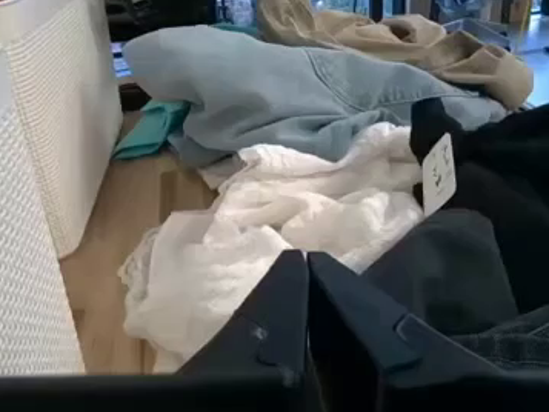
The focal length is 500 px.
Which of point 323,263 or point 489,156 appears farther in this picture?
point 489,156

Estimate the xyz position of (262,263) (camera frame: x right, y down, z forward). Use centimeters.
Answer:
(-0.7, 3.3, 29.4)

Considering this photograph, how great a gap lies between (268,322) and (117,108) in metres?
0.58

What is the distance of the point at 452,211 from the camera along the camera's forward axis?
29.2 cm

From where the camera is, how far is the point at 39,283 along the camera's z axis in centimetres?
20.1

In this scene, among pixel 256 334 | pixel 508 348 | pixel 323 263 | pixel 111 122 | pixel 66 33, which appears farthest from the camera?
pixel 111 122

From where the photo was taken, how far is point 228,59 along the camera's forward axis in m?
0.42

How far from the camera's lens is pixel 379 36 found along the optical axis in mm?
531

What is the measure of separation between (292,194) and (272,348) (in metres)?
0.29

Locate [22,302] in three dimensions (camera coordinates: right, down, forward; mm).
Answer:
(-94, 36, 185)

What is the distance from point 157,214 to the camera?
468mm

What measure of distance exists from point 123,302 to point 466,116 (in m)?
0.32

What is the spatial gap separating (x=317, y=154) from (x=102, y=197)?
0.23m

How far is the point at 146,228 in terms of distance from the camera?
0.45 m

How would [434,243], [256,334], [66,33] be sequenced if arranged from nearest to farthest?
1. [256,334]
2. [434,243]
3. [66,33]

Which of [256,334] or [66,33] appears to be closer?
[256,334]

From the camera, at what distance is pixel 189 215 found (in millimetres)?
345

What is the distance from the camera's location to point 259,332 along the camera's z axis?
2.74 inches

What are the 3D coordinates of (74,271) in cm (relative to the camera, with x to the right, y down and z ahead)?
(-16.4, 5.3, 40.9)

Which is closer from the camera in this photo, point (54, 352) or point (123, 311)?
point (54, 352)

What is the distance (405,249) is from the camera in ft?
0.90

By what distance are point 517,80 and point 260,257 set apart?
340 millimetres

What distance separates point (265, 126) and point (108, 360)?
0.718 feet
